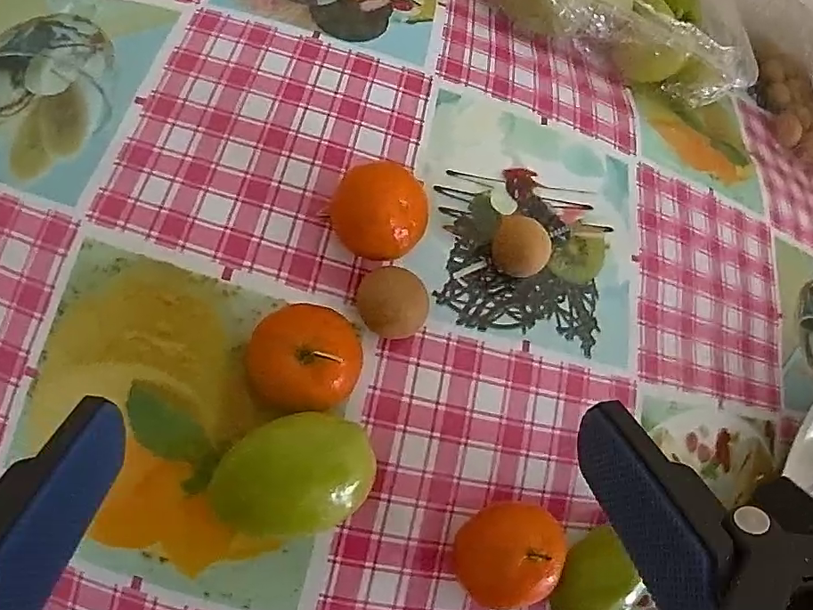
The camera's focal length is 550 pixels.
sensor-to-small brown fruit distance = 19.1 cm
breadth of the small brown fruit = 2.7 cm
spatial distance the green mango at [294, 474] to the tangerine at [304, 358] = 3.7 cm
